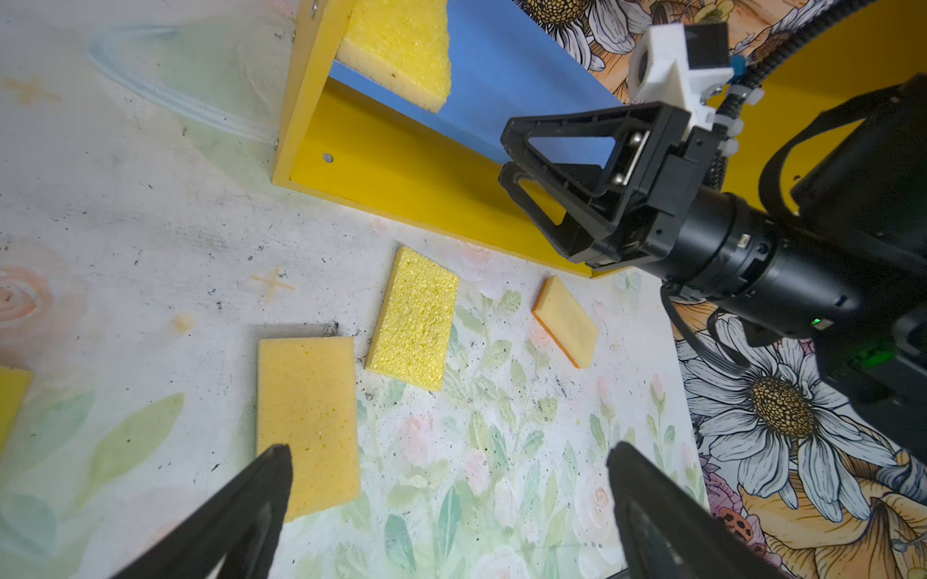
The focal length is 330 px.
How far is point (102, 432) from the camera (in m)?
0.193
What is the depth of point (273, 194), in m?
0.289
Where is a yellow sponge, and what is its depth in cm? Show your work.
Location: (407, 354)
Opposite edges: (402, 380), (434, 263)
Span in pixels = sqrt((434 - 402)^2 + (380 - 263)^2) = 121 px
Actual span: about 11.9 cm
Depth = focal length * actual span / span in pixels = 330 * 11.9 / 121 = 32.5 cm
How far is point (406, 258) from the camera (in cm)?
33.6
